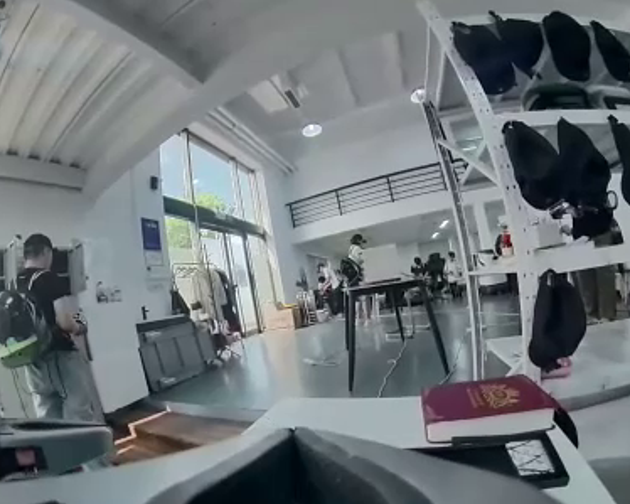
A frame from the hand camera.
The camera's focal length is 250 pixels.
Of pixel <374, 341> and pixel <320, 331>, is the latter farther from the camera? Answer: Yes.
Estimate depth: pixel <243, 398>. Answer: 177 centimeters.
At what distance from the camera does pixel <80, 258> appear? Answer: 184 centimeters.
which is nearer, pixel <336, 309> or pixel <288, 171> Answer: Pixel <336, 309>.
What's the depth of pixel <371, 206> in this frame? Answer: 622 centimeters.
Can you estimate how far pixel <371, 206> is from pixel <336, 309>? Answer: 261 centimeters.
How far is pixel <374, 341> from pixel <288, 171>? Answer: 532 centimeters.
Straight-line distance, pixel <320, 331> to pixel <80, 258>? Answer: 365 centimeters.
